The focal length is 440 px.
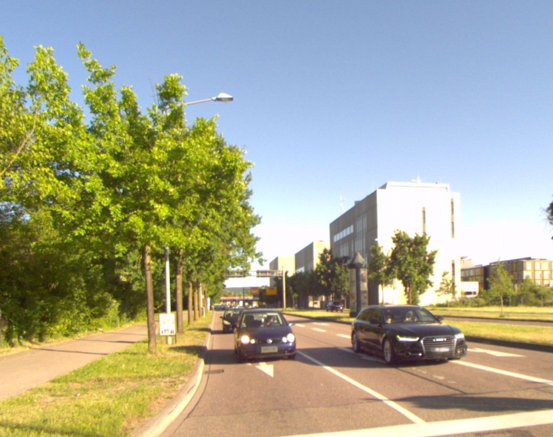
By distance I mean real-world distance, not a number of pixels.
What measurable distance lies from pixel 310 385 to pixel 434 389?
251 centimetres

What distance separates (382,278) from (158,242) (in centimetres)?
5478

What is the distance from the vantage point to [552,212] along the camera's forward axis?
27.5 meters

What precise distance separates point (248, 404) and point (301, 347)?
9.03 metres

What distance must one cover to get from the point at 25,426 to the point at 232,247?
34261 mm

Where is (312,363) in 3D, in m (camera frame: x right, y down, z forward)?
(1.03, 4.02, 11.85)

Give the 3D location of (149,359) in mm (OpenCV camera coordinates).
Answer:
(-3644, 4136, 12961)

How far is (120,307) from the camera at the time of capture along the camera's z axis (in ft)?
110

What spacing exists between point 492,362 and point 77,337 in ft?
61.7

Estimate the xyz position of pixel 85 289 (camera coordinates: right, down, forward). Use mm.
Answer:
(-8696, 3462, 21573)

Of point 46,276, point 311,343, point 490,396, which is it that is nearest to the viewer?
point 490,396

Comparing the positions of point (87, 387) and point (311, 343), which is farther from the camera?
point (311, 343)

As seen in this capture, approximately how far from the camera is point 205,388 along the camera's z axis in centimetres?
920

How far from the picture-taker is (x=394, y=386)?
8.13 m

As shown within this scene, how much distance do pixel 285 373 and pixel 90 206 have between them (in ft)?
26.7

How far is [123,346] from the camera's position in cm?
1792

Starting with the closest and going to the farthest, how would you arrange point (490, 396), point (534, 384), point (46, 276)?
point (490, 396) < point (534, 384) < point (46, 276)

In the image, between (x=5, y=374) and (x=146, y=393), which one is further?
(x=5, y=374)

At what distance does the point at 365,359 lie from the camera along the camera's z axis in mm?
12020

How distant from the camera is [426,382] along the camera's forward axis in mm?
8226

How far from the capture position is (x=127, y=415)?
20.0 feet

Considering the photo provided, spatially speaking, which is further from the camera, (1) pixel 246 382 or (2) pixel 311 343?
(2) pixel 311 343

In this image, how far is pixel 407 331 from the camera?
1078 cm
